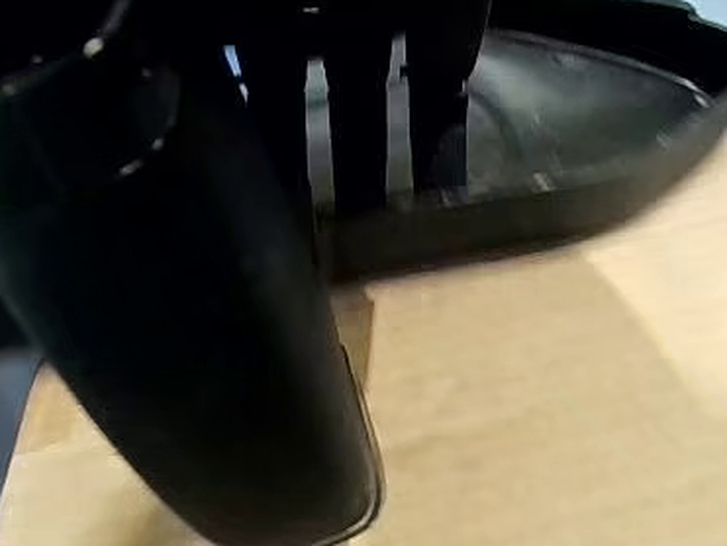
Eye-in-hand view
[request] How far is the point at (404, 527) from where the picture was taken? Answer in inches. Format: JSON
[reply] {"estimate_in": 3.6}
[request] How far is the point at (308, 447) from where the picture was taken? Answer in inches. Format: JSON
[reply] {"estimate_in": 2.9}
[request] How far is the point at (361, 521) from where the picture was taken? Answer in inches. Format: JSON
[reply] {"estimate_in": 3.3}
[request] How far is the point at (230, 464) from where the picture was taken? Answer in inches. Format: JSON
[reply] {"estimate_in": 2.8}
[request] How far is the point at (279, 280) from where the picture was taken? Answer in inches. Format: JSON
[reply] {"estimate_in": 2.4}
[request] How far is the point at (26, 181) from where the picture was taken? Answer in inches. Format: JSON
[reply] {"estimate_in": 1.8}
[request] Let me know whether the point at (292, 505) is farther from the camera than 1.3 in. Format: JSON
[reply] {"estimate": true}
